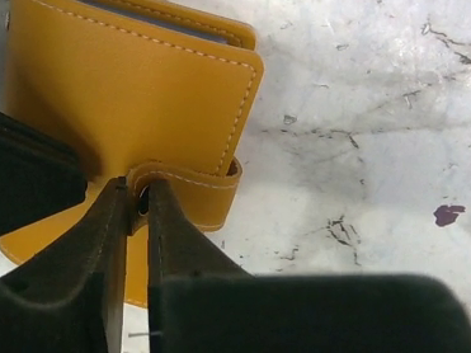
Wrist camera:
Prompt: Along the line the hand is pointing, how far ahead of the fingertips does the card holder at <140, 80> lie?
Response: 1.7 centimeters

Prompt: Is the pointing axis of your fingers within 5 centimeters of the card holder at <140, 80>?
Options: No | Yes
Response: Yes

